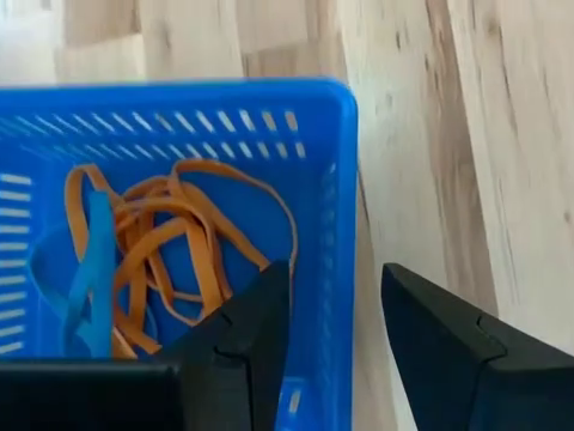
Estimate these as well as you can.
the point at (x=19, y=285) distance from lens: 16.9 centimetres
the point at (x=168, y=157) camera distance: 15.8 centimetres
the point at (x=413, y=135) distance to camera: 15.4 centimetres
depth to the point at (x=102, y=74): 17.8 centimetres
